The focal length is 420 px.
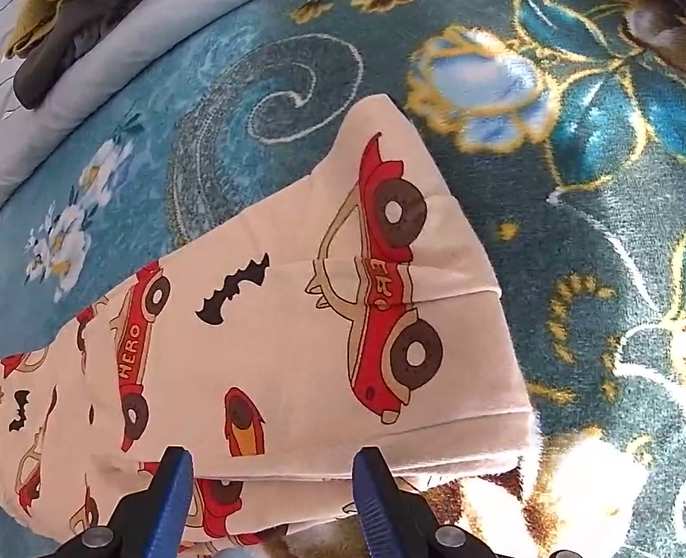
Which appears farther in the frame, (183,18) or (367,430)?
(183,18)

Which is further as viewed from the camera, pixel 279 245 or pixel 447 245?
pixel 279 245

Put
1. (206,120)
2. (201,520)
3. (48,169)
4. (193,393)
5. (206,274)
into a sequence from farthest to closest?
1. (48,169)
2. (206,120)
3. (206,274)
4. (193,393)
5. (201,520)

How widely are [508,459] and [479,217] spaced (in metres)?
0.093

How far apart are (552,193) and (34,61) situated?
497 mm

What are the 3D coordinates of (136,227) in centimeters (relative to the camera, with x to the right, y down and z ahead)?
(-14.8, -4.2, 28.0)

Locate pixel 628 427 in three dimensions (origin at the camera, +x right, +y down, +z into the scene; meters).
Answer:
(0.102, 0.044, 0.115)

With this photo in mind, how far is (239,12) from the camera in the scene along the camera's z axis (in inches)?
11.60

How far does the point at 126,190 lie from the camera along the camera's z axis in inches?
11.94

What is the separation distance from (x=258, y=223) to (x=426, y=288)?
0.095 m

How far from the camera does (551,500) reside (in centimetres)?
12.0

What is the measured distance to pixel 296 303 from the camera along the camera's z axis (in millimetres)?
173

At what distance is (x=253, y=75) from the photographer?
0.853 ft

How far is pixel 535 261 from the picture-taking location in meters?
0.148

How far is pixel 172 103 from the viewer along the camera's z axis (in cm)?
30.2

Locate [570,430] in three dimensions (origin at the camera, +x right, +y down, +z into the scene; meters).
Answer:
(0.082, 0.048, 0.125)

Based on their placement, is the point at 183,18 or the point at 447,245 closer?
the point at 447,245

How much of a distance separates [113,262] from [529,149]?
0.285 metres

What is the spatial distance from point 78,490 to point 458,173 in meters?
0.289

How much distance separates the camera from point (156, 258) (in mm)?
256

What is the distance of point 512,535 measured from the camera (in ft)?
0.397

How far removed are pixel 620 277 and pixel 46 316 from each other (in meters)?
0.446

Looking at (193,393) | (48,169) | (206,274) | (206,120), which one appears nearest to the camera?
(193,393)
